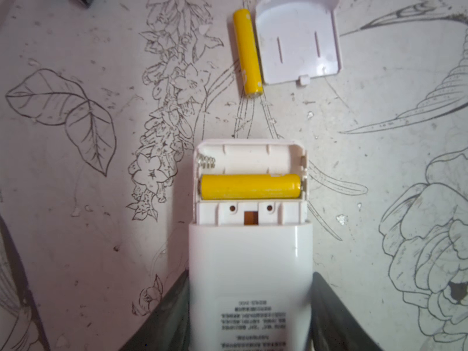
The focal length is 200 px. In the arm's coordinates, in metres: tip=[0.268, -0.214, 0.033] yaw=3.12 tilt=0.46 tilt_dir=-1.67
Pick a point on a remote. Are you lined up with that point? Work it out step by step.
Remote: pixel (247, 249)
Where the gripper would land: (248, 285)
Offset right in the picture: about -0.001 m
Offset up in the picture: about 0.021 m
Picture right, in the arm's axes = (cos(yaw), sin(yaw)) = (cos(3.12), sin(3.12)) = (-1.000, 0.022)
Picture up, in the arm's axes = (-sin(yaw), cos(yaw)) = (-0.022, -1.000)
Move = offset right * picture right + offset up * picture up = -0.001 * (-1.000, 0.022) + 0.021 * (-0.022, -1.000) = (0.001, -0.021) m
New position = tip + move = (0.268, -0.214) + (0.001, -0.021) = (0.269, -0.235) m
Length of the move = sqrt(0.001^2 + (-0.021)^2) = 0.021 m
Lined up (within 0.02 m)? 0.021 >= 0.02, so no
